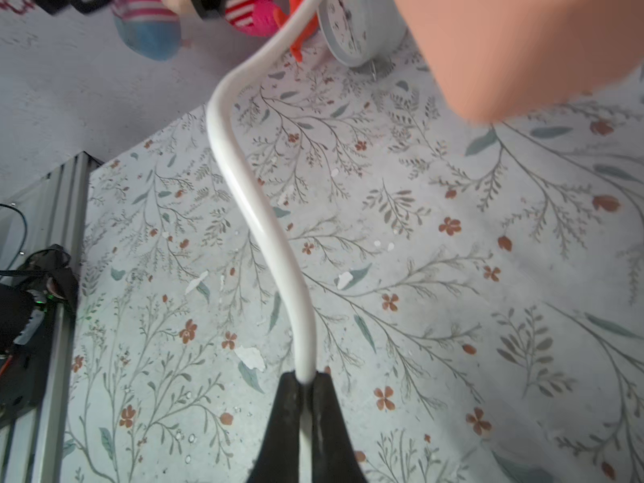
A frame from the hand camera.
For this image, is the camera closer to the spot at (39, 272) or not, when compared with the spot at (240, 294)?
No.
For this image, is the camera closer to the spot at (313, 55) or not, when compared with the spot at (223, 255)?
No.
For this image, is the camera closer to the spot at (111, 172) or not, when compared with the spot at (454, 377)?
No.
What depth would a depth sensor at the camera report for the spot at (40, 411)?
Roughly 24.7 centimeters.
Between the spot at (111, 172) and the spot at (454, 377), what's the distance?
Roughly 52.9 centimeters.
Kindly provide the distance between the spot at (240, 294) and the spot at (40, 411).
Roughly 22.1 centimeters.
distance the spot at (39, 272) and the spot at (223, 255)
Roughly 24.8 centimeters.
